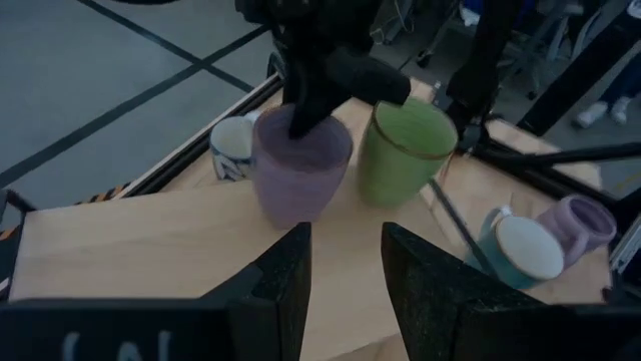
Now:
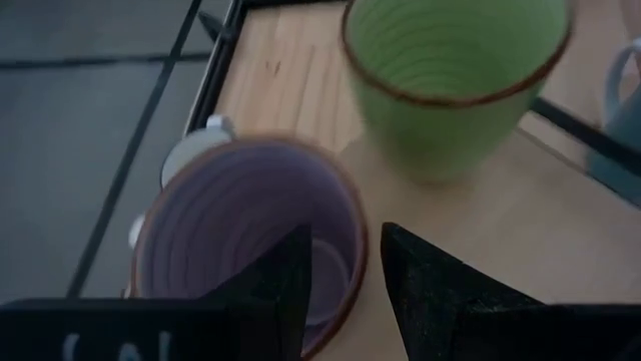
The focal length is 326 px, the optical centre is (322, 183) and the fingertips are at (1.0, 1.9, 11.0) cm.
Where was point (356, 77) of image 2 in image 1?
[373, 128]
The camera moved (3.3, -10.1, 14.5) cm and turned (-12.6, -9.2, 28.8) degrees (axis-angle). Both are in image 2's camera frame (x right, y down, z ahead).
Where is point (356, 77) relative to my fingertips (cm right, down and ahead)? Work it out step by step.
In image 1: (373, 128)
Lens distortion: small
With the camera's turn undone = (373, 128) rotated by (12.6, 9.2, -28.8) degrees = (376, 16)
Disparity in y = 16 - 77 = -61 px
Pixels from centre = 16 - 183 = -167 px
Depth = (focal length * move down - pixels from centre * move ahead) / disparity = (326 * (-10.1) - (-167) * 14.5) / (-61) = (-3292.6 - (-2421.5)) / (-61) = -871.1 / (-61) = 14.3 cm
Right of the camera = (x - centre x) * depth / focal length = (356 - 322) * 14.3 / 326 = 1.5 cm
Down from the camera = (y - centre y) * depth / focal length = (77 - 183) * 14.3 / 326 = -4.6 cm
Offset = (right, down, depth) - fingertips = (1.5, -4.6, 14.3) - (1.0, 1.9, 11.0) = (0.5, -6.5, 3.3) cm
If I closed now, would that point be between the fingertips? no
